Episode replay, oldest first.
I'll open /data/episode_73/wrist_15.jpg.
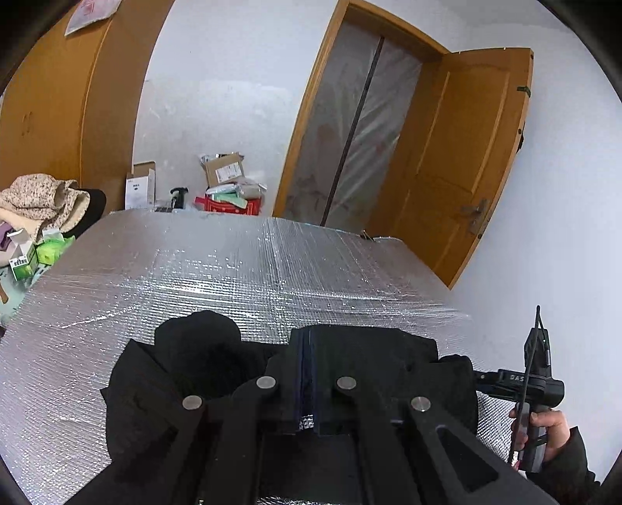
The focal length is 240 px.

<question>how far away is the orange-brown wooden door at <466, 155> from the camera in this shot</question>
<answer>~93.3 cm.</answer>
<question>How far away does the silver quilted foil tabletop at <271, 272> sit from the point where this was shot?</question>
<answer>~44.1 cm.</answer>
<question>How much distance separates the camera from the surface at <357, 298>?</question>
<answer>~44.7 cm.</answer>
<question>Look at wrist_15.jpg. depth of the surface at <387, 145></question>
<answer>~161.0 cm.</answer>
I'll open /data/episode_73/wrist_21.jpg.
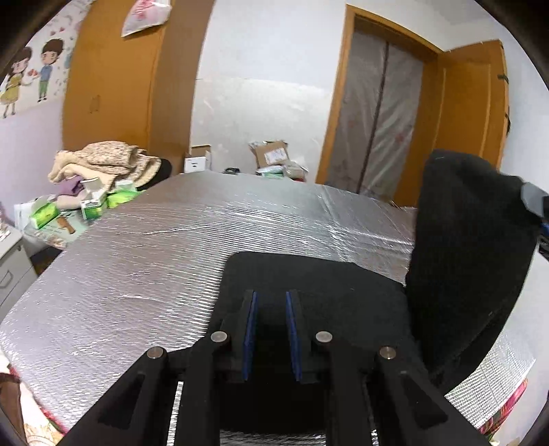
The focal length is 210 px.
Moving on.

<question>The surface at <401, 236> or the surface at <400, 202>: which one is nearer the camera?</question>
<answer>The surface at <401, 236>.</answer>
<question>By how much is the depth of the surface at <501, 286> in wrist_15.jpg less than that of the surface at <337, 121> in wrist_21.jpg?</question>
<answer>38.6 cm.</answer>
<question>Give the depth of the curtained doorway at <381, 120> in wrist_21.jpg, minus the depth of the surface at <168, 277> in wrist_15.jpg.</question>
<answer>104.2 cm.</answer>
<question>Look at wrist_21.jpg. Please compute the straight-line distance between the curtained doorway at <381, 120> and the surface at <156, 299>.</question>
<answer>~191.3 cm.</answer>
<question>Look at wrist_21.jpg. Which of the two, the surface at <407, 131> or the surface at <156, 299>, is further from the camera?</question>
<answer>The surface at <407, 131>.</answer>
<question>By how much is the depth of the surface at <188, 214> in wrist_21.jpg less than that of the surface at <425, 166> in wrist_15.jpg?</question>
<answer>89.2 cm.</answer>
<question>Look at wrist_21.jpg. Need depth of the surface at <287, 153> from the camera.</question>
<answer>~137.5 cm.</answer>
